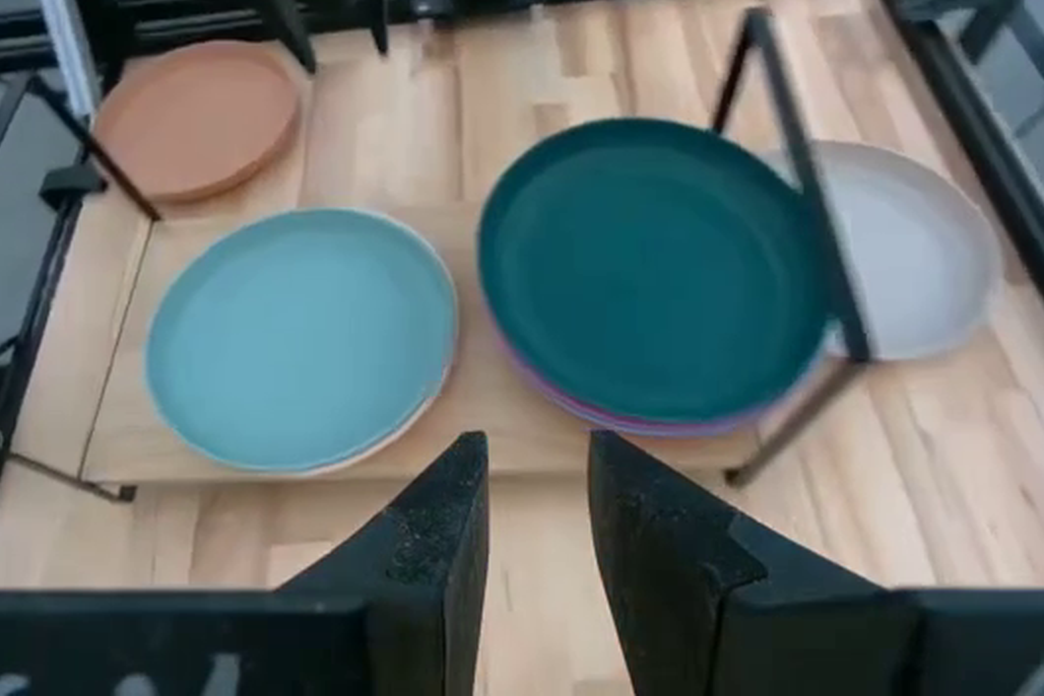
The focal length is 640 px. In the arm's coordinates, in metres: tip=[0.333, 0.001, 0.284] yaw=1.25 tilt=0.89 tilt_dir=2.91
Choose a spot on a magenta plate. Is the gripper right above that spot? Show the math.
Magenta plate: at (591, 413)
Going straight down, the gripper lands at: (558, 639)
Gap right in the image ≈ 0.023 m
Gap up in the image ≈ 0.098 m
Image right, in the arm's axes = (cos(yaw), sin(yaw)) = (cos(1.25), sin(1.25)) = (0.315, 0.949)
Image up, in the arm's axes = (-sin(yaw), cos(yaw)) = (-0.949, 0.315)
Move = gap right × image right + gap up × image up = 0.023 × (0.315, 0.949) + 0.098 × (-0.949, 0.315) = (-0.086, 0.053) m
Goal = tip + move = (0.333, 0.001) + (-0.086, 0.053) = (0.247, 0.054) m
Length of the move = √((-0.086)² + 0.053²) = 0.101 m
Lined up (within 0.02 m)? 0.101 ≥ 0.02, so no
